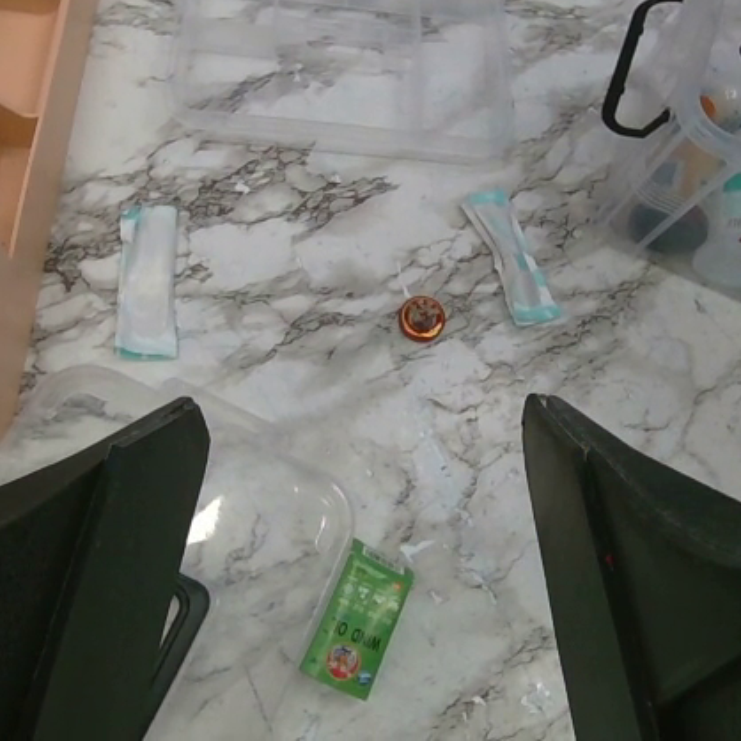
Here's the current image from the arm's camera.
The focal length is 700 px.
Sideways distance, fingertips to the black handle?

128 mm to the right

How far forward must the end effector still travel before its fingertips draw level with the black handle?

approximately 259 mm

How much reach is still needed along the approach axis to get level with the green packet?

approximately 31 mm

